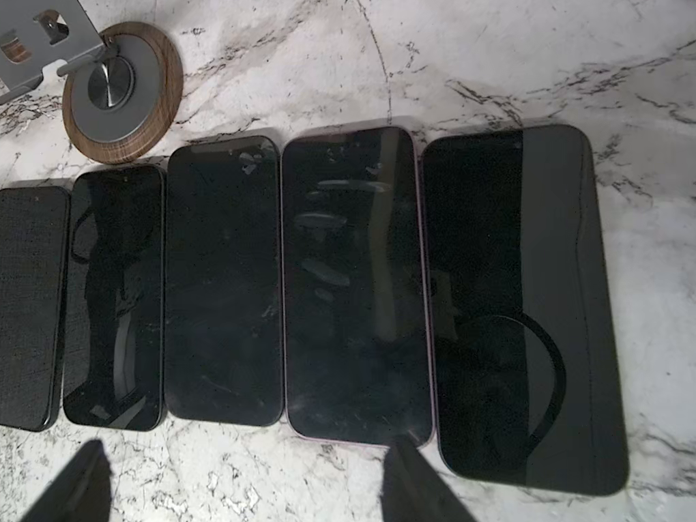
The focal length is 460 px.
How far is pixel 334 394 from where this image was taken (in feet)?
0.78

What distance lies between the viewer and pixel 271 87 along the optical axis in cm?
26.2

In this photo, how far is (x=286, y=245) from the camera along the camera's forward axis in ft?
0.80

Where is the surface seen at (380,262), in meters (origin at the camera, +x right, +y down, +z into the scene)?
(0.013, 0.000, 0.238)

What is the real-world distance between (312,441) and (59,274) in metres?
0.18

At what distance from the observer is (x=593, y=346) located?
0.23 meters

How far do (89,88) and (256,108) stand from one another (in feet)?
0.38

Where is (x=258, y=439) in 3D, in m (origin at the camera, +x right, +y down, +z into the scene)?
(-0.050, 0.088, 0.250)

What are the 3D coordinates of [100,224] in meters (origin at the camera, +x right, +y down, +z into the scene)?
(-0.157, -0.021, 0.264)

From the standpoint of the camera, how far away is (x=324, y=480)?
0.801 feet

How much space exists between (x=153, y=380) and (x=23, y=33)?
191mm

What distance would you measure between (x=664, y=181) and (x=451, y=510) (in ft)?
0.68

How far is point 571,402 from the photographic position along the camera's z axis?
22.7 centimetres

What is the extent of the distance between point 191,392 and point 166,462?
0.142 feet

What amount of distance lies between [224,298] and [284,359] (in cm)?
4.4

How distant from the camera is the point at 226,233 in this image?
0.819ft

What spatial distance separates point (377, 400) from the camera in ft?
0.77

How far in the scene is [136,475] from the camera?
0.26 metres

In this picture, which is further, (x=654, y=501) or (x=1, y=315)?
(x=1, y=315)

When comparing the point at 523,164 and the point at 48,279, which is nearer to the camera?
the point at 523,164
